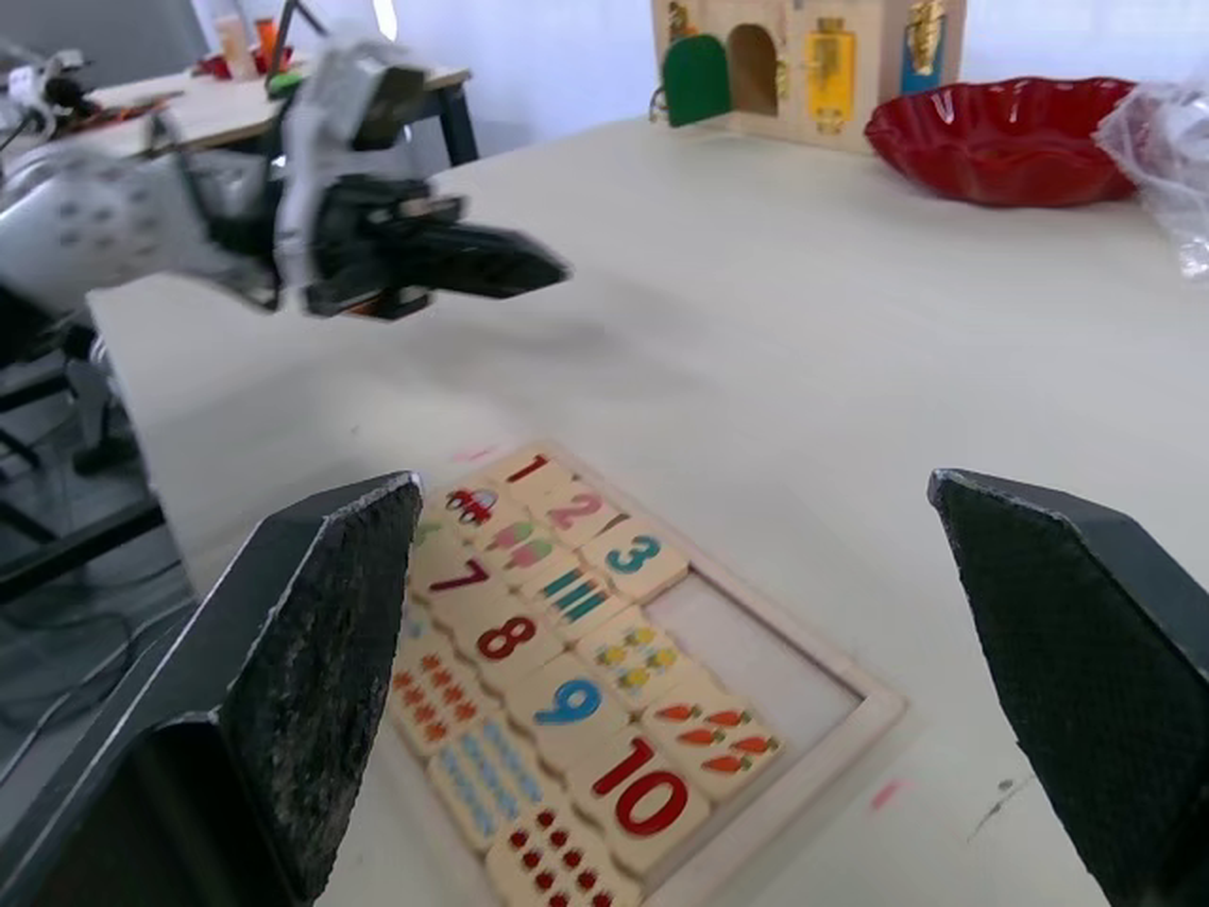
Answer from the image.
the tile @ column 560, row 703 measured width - 26 mm.
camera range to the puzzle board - 221 mm.
